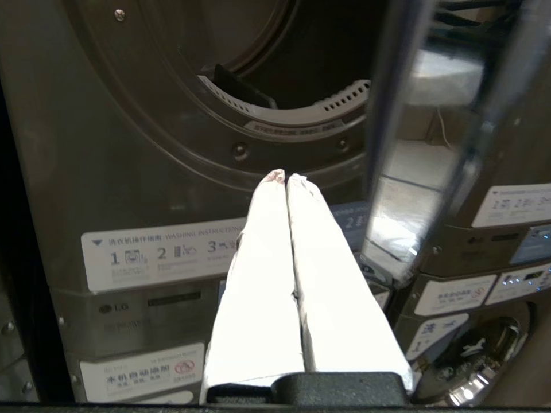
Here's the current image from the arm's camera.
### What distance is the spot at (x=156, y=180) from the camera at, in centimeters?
Roughly 42.4 cm

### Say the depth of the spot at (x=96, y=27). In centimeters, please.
Roughly 32.7 cm

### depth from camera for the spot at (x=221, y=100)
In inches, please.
Roughly 17.0 in

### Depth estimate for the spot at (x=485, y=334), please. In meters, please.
Roughly 1.144 m

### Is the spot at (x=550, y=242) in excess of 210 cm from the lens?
No

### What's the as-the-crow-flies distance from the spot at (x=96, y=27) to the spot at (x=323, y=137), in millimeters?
Roughly 314 mm

